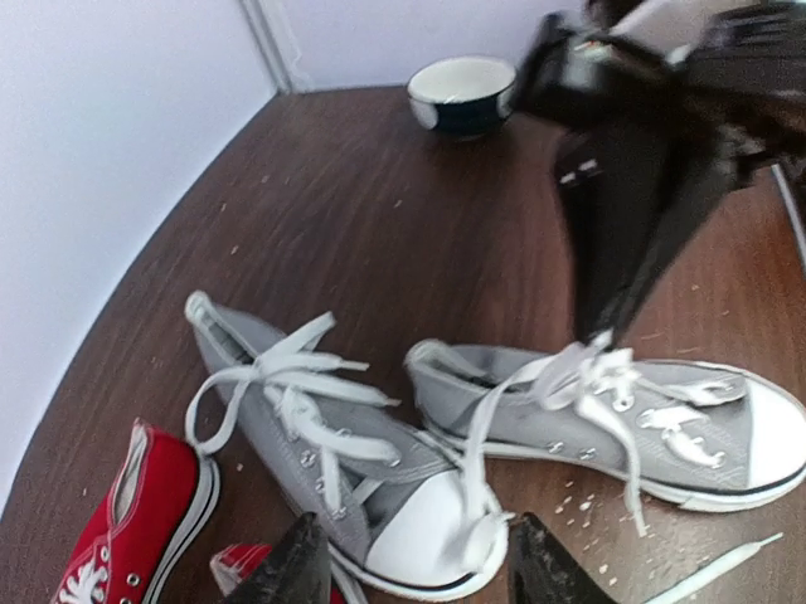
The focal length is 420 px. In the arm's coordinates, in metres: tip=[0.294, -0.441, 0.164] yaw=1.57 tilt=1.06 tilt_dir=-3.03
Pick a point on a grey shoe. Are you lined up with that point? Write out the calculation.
Grey shoe: pixel (416, 531)
Spot straight below the gripper: (462, 555)
Gap right in the image ≈ -0.022 m
Gap up in the image ≈ 0.013 m
Image right, in the arm's axes = (cos(yaw), sin(yaw)) = (cos(1.57), sin(1.57)) = (0.001, 1.000)
Image up, in the arm's axes = (-sin(yaw), cos(yaw)) = (-1.000, 0.001)
Move = gap right · image right + gap up · image up = -0.022 · (0.001, 1.000) + 0.013 · (-1.000, 0.001) = (-0.013, -0.022) m
New position = tip + move = (0.294, -0.441) + (-0.013, -0.022) = (0.281, -0.463) m
Length of the move = √((-0.013)² + (-0.022)²) = 0.026 m
Lined up (within 0.02 m)? 0.026 ≥ 0.02, so no
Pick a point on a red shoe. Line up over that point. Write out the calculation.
Red shoe: pixel (160, 500)
Spot straight below the gripper: (462, 555)
Gap right in the image ≈ -0.185 m
Gap up in the image ≈ 0.019 m
Image right, in the arm's axes = (cos(yaw), sin(yaw)) = (cos(1.57), sin(1.57)) = (0.001, 1.000)
Image up, in the arm's axes = (-sin(yaw), cos(yaw)) = (-1.000, 0.001)
Move = gap right · image right + gap up · image up = -0.185 · (0.001, 1.000) + 0.019 · (-1.000, 0.001) = (-0.019, -0.185) m
New position = tip + move = (0.294, -0.441) + (-0.019, -0.185) = (0.275, -0.626) m
Length of the move = √((-0.019)² + (-0.185)²) = 0.186 m
Lined up before the move (within 0.02 m)? 0.186 ≥ 0.02, so no
